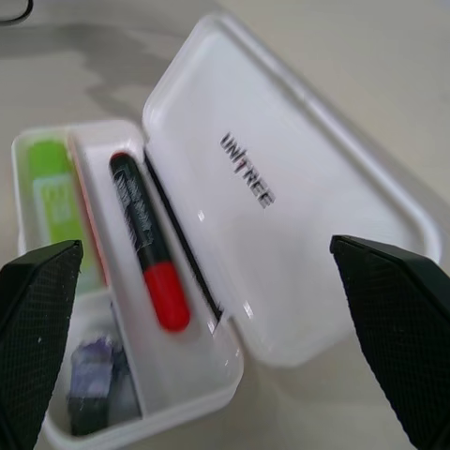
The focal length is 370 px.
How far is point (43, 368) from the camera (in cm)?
7.3
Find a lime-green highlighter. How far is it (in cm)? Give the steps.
Position in the image: (62, 215)
Edge pixels: (38, 223), (84, 211)
Span in the image = √((84 - 38)² + (223 - 211)²) = 48 px
Real span ≈ 2.0 cm
Depth = focal length · real span / span in the image = 370 · 2.0 / 48 = 15.4 cm
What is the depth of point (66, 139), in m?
0.186
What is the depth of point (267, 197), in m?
0.132
